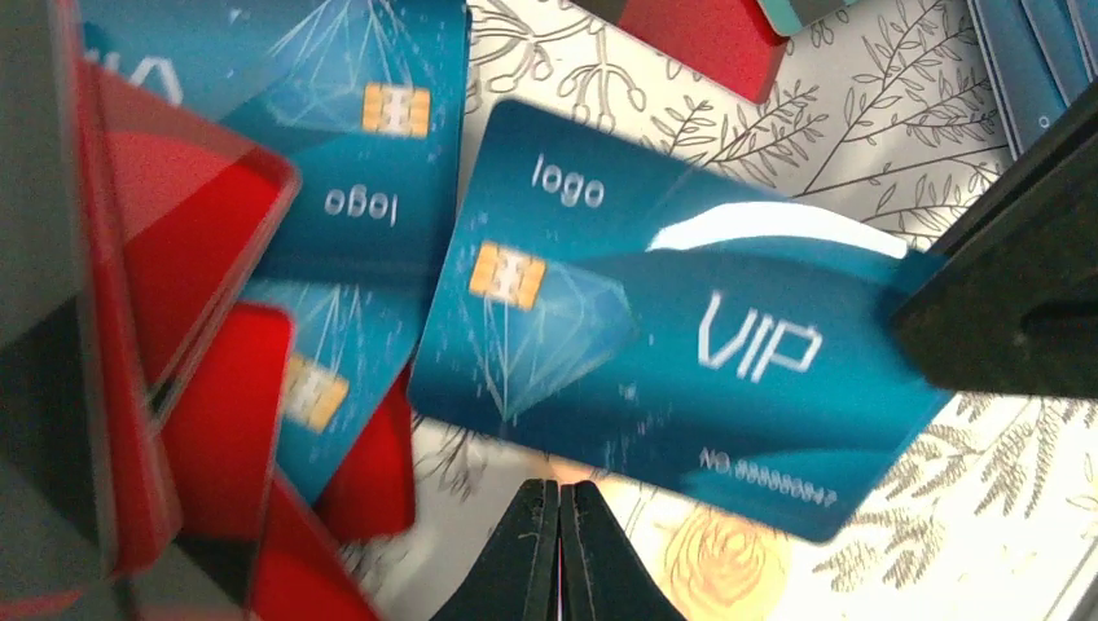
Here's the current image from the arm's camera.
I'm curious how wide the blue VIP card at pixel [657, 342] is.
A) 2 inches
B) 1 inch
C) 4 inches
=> A
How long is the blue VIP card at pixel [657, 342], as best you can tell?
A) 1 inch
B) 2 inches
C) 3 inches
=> C
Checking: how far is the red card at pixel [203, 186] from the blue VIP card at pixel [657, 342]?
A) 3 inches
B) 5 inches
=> A
